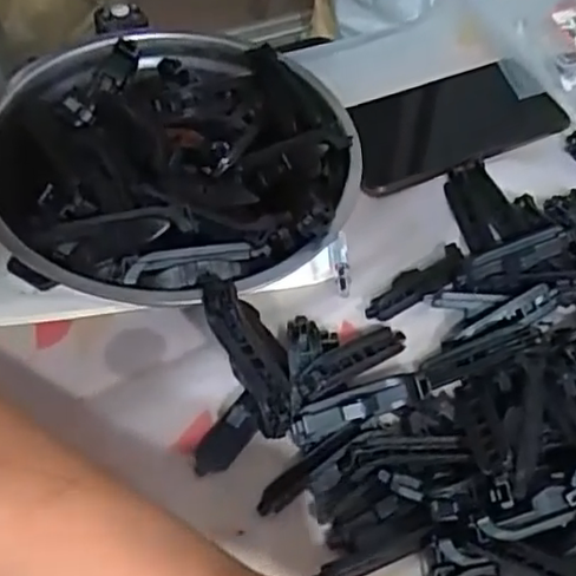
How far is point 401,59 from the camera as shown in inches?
22.15

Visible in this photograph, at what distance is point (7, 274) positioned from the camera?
433mm

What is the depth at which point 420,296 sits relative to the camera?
0.440 metres

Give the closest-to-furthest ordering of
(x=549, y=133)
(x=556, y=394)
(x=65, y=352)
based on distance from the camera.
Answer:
(x=556, y=394) → (x=65, y=352) → (x=549, y=133)

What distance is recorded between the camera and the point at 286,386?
0.387m

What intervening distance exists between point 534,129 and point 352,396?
0.840 feet

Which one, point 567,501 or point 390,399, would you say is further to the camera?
point 390,399

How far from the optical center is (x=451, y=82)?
543 mm

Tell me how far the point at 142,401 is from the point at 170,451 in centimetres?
3.1

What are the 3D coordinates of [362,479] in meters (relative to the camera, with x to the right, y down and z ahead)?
(0.037, 0.093, 0.360)

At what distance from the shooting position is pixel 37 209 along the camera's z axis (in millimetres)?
425

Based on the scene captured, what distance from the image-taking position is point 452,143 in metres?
0.539

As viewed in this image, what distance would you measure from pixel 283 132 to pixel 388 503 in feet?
0.701

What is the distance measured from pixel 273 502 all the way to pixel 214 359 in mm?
86

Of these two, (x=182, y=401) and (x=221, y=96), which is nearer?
(x=182, y=401)

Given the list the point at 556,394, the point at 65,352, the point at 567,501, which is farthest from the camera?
the point at 65,352

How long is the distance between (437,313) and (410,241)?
54mm

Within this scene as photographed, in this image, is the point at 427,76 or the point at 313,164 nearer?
the point at 313,164

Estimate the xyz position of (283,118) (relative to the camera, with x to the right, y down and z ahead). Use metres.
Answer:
(-0.002, -0.098, 0.435)

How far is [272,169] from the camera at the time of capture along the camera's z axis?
436mm

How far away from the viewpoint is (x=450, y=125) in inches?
21.41

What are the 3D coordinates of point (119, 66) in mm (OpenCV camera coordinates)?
(-101, -134, 464)

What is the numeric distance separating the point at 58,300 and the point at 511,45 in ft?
1.216
